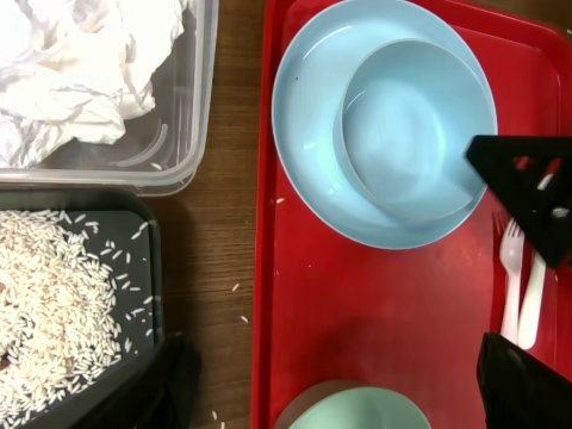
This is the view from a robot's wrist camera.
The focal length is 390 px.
How far must you still advance to be level with the red tray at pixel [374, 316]?
The approach depth from the fingertips to the red tray is about 161 mm.
Robot, is the white cutlery handle at pixel [533, 298] under 690 mm from your finger tips? (Y/N)
Y
How far left or right of the fingertips is the red tray?
The lateral offset of the red tray from the gripper fingertips is 28 mm right.
